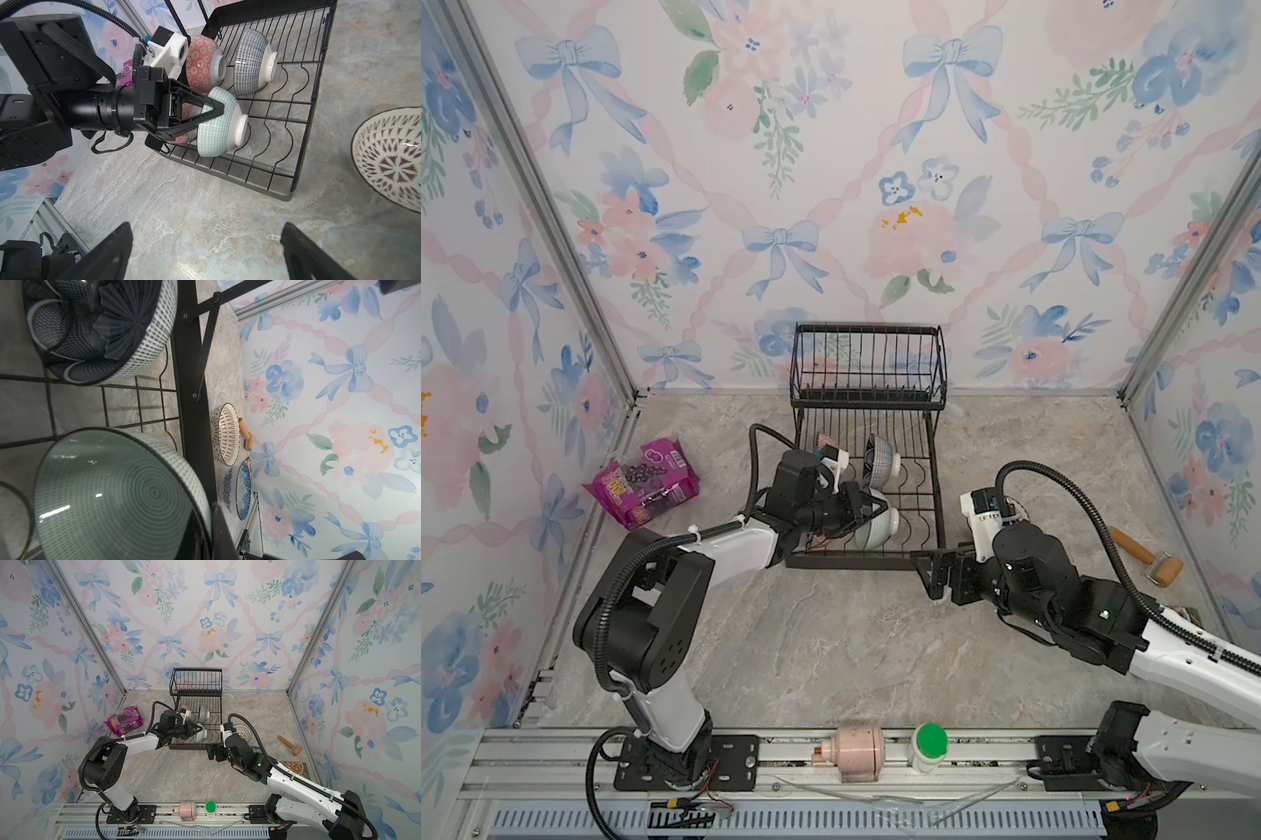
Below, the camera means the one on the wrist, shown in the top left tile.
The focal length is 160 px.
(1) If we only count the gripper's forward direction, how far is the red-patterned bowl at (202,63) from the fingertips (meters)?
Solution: 0.291 meters.
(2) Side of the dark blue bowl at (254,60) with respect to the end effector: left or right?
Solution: Right.
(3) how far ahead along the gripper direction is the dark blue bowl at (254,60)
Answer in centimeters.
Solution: 24.0 centimeters.
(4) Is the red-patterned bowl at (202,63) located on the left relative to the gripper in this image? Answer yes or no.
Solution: Yes.
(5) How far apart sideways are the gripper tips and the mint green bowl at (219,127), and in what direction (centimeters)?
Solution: Right 1.4 centimeters.
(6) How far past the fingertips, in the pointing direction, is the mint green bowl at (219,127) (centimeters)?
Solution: 15.0 centimeters.
